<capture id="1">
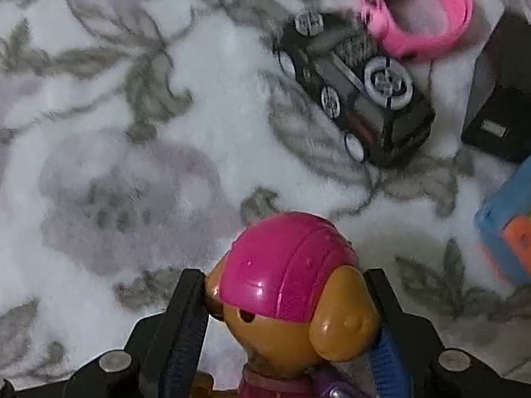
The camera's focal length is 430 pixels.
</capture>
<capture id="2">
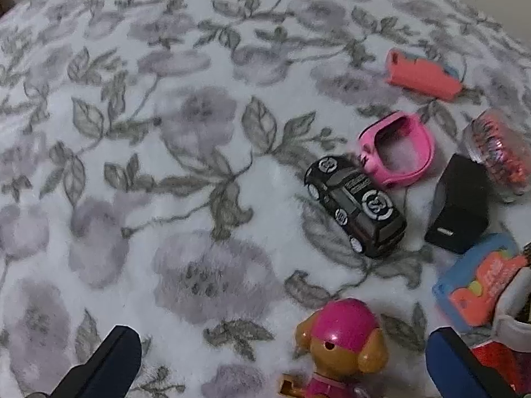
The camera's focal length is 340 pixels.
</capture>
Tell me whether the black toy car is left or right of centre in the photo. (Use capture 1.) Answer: right
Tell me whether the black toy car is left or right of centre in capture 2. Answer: right
